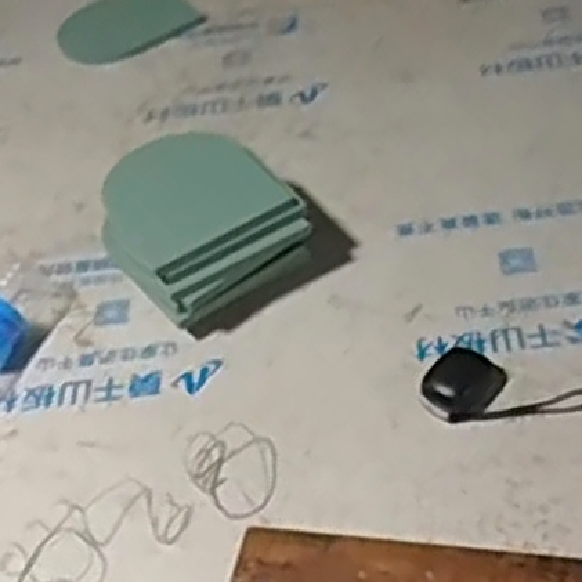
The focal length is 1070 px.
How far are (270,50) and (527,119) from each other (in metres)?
0.349

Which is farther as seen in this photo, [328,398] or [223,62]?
[223,62]

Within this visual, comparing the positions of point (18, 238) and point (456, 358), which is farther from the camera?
point (18, 238)

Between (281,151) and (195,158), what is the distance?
16.9cm

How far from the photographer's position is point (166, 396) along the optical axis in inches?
38.69

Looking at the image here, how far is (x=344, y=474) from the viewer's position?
89.5 centimetres

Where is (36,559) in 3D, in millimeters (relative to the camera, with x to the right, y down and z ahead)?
(-204, 217, 879)

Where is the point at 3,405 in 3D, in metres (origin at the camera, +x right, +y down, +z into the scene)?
(-0.267, 0.107, 1.016)

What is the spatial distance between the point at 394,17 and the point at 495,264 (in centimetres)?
47.2

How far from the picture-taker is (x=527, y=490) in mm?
852

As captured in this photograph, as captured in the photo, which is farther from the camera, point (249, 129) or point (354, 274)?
point (249, 129)

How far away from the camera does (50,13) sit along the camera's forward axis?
1.495 metres

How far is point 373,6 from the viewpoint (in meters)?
1.400

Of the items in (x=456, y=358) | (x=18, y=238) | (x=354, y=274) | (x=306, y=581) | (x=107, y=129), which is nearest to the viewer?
(x=306, y=581)

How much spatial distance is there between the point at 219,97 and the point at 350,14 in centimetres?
21.9

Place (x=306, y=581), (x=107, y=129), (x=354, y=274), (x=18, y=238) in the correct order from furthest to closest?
(x=107, y=129)
(x=18, y=238)
(x=354, y=274)
(x=306, y=581)

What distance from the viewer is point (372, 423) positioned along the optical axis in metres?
0.923

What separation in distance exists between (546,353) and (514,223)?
17.4cm

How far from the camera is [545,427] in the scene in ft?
2.915

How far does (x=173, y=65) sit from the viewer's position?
4.421 ft

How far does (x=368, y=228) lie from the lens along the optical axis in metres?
1.095

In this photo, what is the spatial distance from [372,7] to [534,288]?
55.4 centimetres

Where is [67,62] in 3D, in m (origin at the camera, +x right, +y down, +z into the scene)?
(-0.287, -0.294, 1.400)
